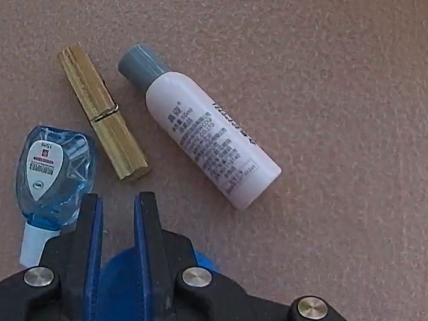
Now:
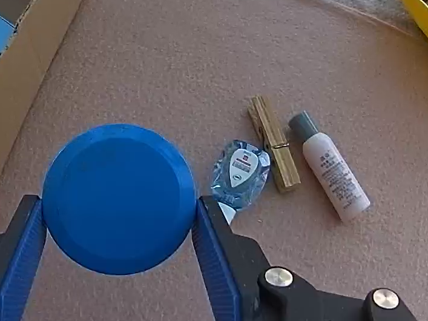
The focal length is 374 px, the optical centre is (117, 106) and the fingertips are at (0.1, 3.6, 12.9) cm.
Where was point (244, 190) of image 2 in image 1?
[60, 199]
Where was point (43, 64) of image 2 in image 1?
out of view
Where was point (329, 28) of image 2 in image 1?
out of view
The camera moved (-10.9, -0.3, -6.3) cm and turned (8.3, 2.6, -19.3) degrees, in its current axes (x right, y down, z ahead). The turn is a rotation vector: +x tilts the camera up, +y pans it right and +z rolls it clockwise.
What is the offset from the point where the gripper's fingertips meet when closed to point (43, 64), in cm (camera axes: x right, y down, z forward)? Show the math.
Match in image 1: out of view, so can't triangulate
Depth by eye ≈ 23.9 cm
Right of the camera = (x - centre x) × depth / focal length = (43 - 117) × 23.9 / 374 = -4.7 cm
Down from the camera = (y - centre y) × depth / focal length = (64 - 106) × 23.9 / 374 = -2.7 cm
Offset = (right, down, depth) - fingertips = (-4.7, -2.7, 23.9) - (0.1, 3.6, 12.9) = (-4.8, -6.3, 11.0) cm
Is that point where the fingertips would close? no
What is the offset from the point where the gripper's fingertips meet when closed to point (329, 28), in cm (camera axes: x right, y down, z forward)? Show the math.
Match in image 1: out of view, so can't triangulate
Depth by eye ≈ 25.6 cm
Right of the camera ≈ 16.7 cm
Down from the camera ≈ -6.1 cm
Offset = (right, down, depth) - fingertips = (16.7, -6.1, 25.6) - (0.1, 3.6, 12.9) = (16.6, -9.7, 12.7) cm
Is that point where the fingertips would close? no
